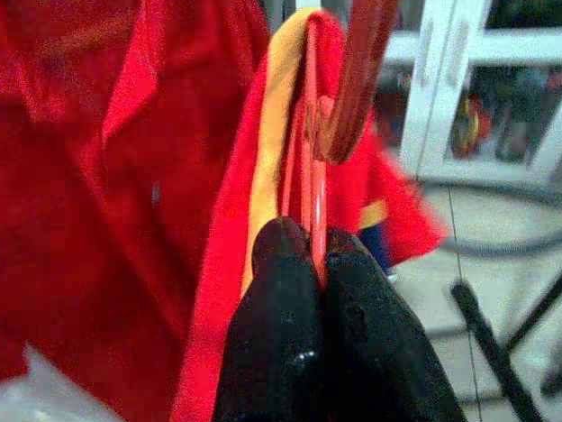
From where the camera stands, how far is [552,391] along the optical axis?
2.134ft

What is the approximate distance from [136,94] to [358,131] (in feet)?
0.879

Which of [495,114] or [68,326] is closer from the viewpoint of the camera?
[68,326]

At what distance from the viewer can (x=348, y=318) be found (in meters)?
0.063

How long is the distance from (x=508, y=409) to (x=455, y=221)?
446 mm

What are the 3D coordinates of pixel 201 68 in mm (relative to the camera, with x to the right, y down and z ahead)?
(-71, -126, 320)

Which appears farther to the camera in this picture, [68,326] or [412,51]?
[412,51]

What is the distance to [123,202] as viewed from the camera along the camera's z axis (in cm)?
31.6

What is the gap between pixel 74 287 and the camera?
319mm

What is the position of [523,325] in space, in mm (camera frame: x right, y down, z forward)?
(405, 192, 608)

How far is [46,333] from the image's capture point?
1.044 feet

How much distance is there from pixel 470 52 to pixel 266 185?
82.0cm

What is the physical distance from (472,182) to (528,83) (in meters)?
0.277

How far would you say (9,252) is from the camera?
27.5cm

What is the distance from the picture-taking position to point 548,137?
866 millimetres

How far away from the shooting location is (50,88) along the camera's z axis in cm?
25.3

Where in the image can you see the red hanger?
(310, 187)

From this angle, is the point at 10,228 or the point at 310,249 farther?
the point at 10,228
